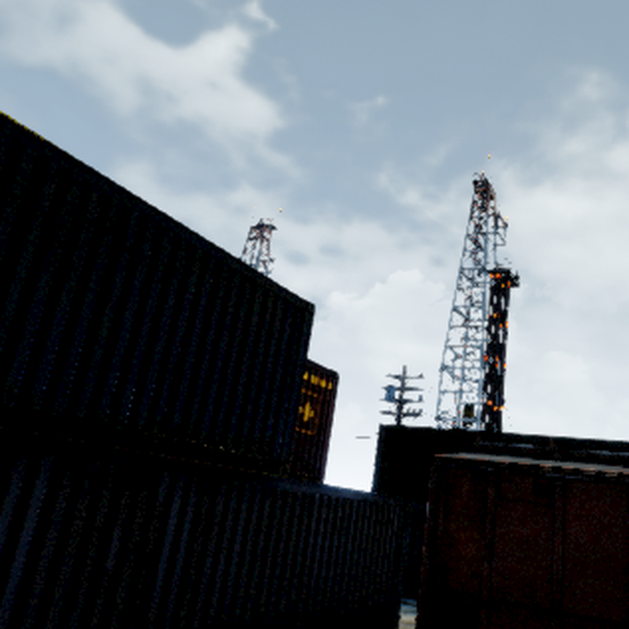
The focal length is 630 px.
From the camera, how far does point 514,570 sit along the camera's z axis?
7.83 m

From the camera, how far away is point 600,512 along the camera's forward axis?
751cm

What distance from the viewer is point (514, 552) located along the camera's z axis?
788 centimetres

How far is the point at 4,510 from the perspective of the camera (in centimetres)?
678

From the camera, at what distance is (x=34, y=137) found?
696 cm

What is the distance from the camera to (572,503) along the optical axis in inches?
303

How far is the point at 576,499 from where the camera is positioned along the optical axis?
7.69 meters

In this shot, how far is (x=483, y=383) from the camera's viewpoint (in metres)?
57.0

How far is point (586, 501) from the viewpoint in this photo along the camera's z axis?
7627mm

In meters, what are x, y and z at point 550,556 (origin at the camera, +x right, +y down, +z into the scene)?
(2.93, 2.98, 7.66)
